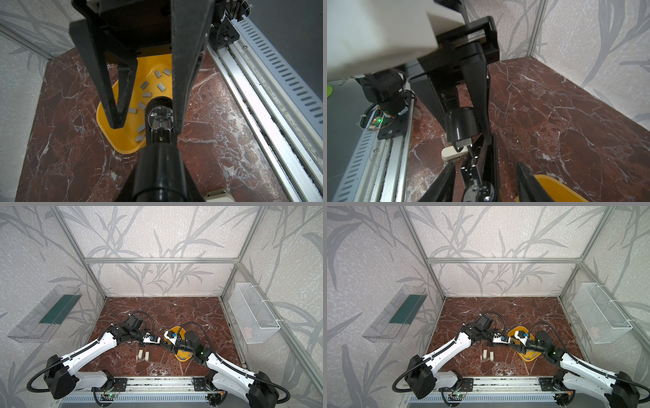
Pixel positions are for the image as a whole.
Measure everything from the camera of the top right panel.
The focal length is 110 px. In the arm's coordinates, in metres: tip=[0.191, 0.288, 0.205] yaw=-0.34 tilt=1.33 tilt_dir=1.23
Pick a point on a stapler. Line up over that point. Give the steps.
Stapler: at (451, 153)
Going straight down, the gripper lands at: (483, 168)
Offset right in the image ≈ -0.069 m
Offset up in the image ≈ 0.087 m
Image right, in the arm's axes = (cos(yaw), sin(yaw)) = (cos(-0.34), sin(-0.34)) = (0.943, -0.333)
Image up, in the arm's axes = (-sin(yaw), cos(yaw)) = (0.333, 0.943)
Move = offset right * image right + offset up * image up = -0.069 * (0.943, -0.333) + 0.087 * (0.333, 0.943) = (-0.036, 0.105) m
Goal = tip + move = (0.191, 0.288) + (-0.036, 0.105) = (0.155, 0.393) m
Length of the move = sqrt((-0.036)^2 + 0.105^2) = 0.111 m
Lined up before the move (within 0.02 m)? 0.111 >= 0.02, so no
